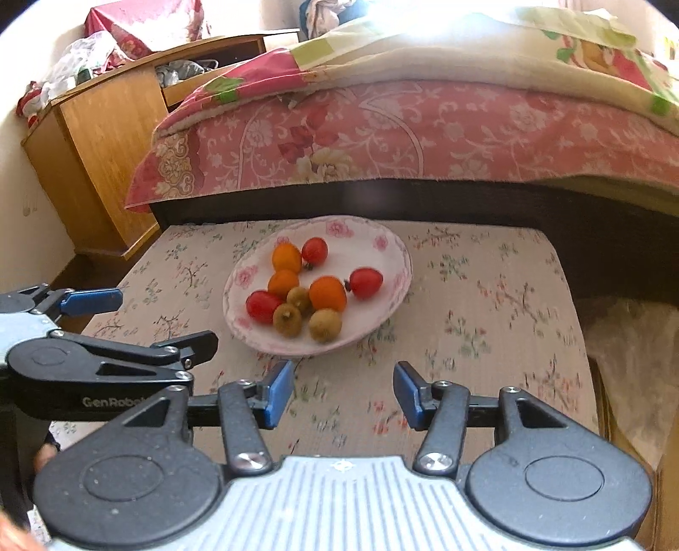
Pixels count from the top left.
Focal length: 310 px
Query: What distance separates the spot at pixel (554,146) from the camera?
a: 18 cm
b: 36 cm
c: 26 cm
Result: c
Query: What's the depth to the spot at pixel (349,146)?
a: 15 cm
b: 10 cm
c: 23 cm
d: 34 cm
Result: d
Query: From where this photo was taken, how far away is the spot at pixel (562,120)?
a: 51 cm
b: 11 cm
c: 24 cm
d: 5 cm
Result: c
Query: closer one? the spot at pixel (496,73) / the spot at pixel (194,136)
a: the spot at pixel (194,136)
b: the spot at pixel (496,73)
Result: b
